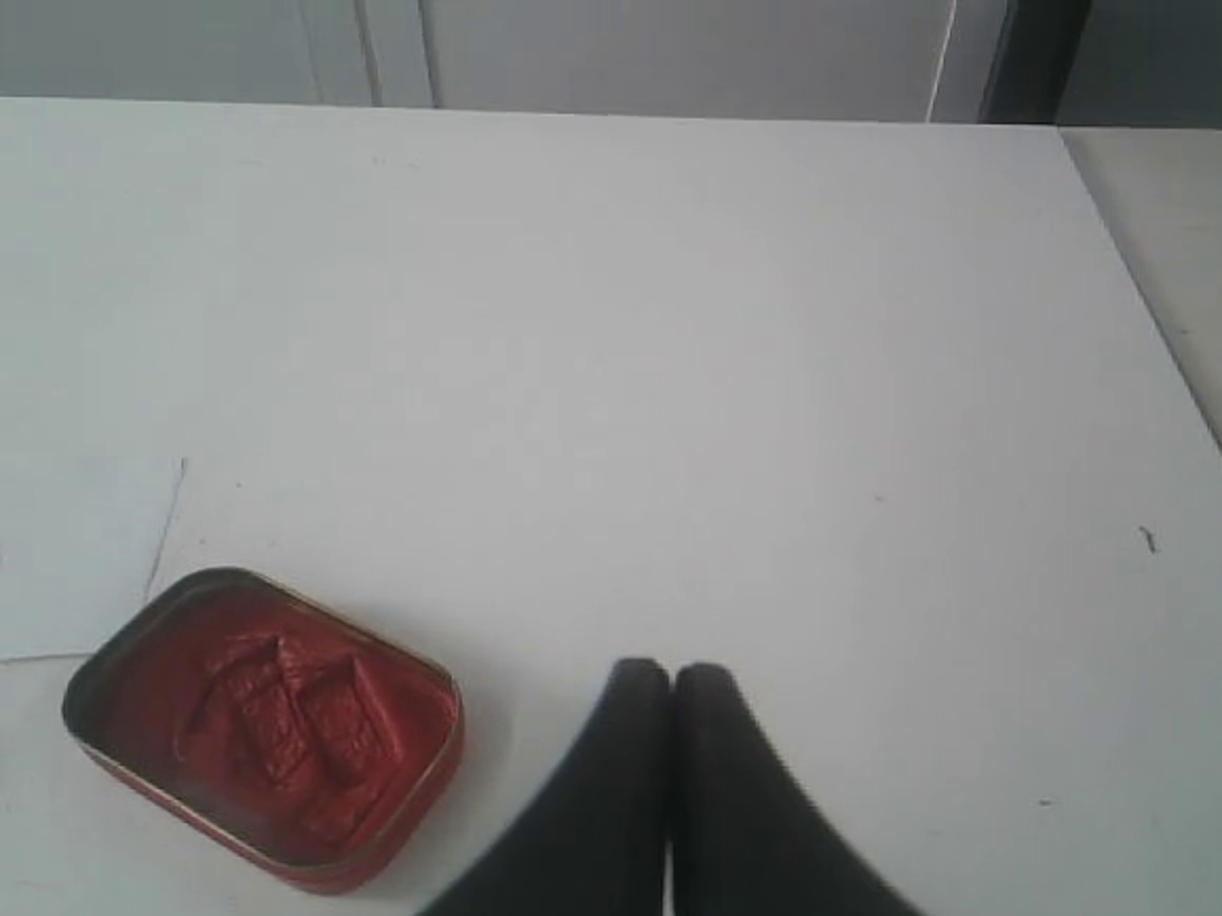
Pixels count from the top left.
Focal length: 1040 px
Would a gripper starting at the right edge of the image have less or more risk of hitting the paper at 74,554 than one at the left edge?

less

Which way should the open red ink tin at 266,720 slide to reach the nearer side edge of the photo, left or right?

left

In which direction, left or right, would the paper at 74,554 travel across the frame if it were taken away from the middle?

left

